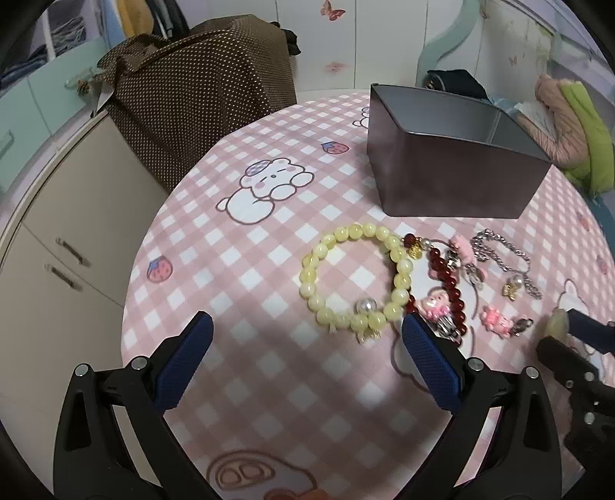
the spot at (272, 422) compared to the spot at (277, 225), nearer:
The spot at (272, 422)
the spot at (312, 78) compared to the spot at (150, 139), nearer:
The spot at (150, 139)
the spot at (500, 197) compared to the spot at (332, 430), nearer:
The spot at (332, 430)
